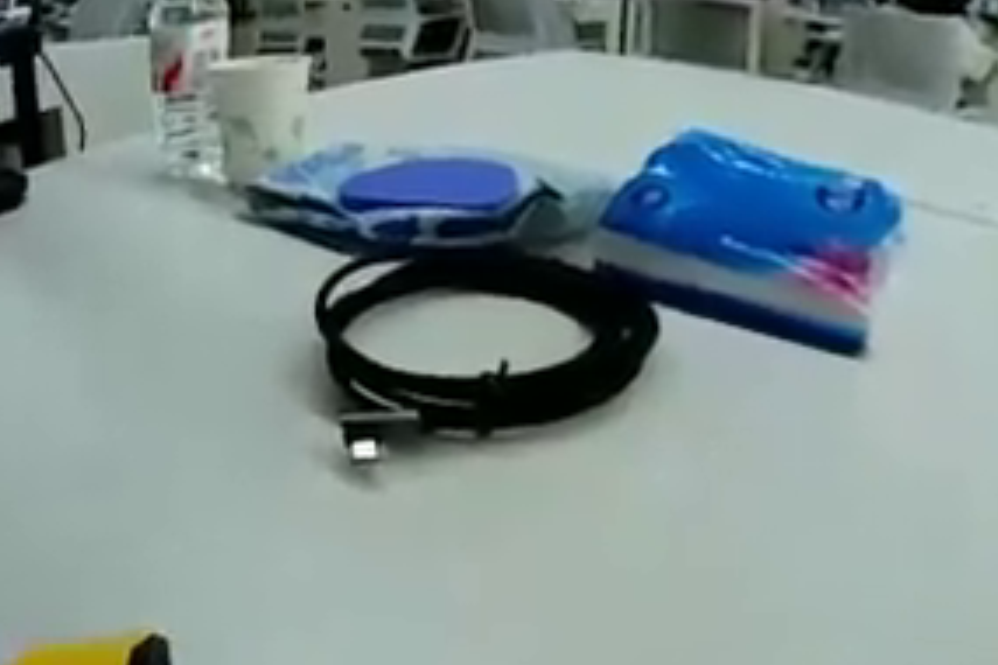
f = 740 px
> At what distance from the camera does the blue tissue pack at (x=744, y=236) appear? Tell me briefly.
Somewhere near 0.315 m.
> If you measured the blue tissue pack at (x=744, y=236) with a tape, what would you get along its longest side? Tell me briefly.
0.124 m end to end.
